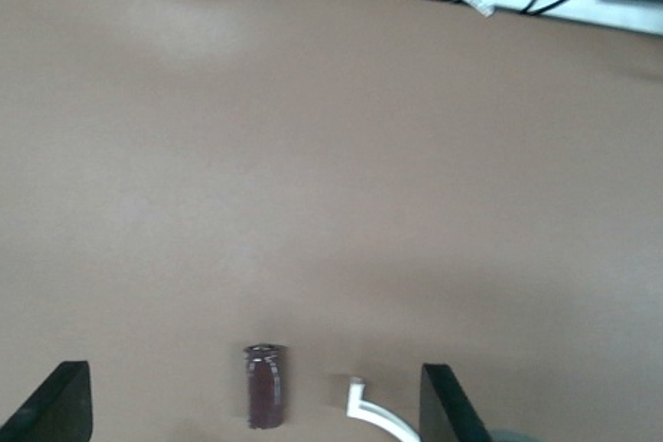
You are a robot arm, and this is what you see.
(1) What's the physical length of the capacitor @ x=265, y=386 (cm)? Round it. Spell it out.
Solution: seven centimetres
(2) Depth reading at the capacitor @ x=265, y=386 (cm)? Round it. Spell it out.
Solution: forty-five centimetres
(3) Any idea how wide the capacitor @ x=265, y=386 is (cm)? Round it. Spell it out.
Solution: three centimetres
